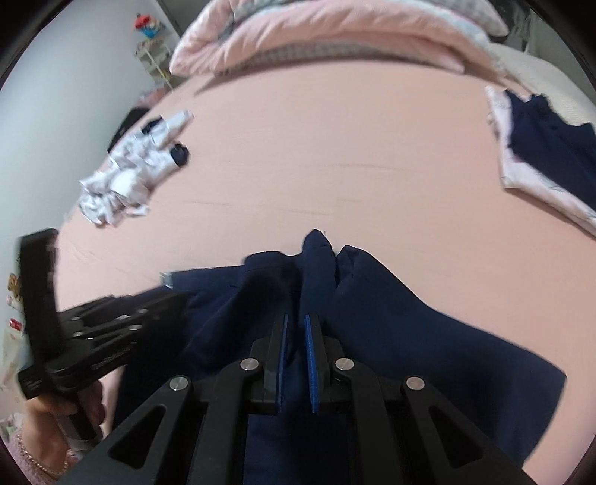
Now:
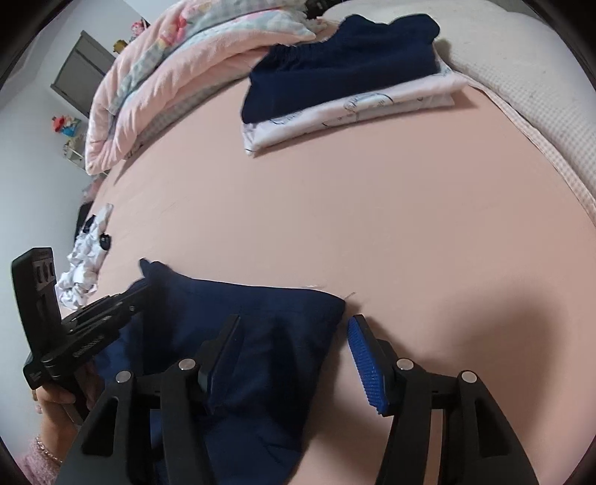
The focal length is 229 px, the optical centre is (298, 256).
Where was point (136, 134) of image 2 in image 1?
[255, 51]
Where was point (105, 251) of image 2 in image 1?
[176, 166]
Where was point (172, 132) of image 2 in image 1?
[310, 70]
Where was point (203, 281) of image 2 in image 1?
[481, 334]
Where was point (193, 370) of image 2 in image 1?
on the gripper
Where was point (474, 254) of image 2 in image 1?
out of view
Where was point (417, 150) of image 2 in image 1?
out of view
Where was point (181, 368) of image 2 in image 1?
on the gripper
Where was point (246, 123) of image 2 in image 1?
[510, 149]
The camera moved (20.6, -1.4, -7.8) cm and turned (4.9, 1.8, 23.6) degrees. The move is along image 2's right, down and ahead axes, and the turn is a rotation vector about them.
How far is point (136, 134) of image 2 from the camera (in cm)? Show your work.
Match in image 1: (255, 51)
Lens distortion: too large to triangulate
Depth by eye ≈ 53.2 cm
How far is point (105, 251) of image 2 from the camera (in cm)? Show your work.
Match in image 1: (176, 166)
Lens distortion: too large to triangulate
Depth by eye ≈ 39.3 cm
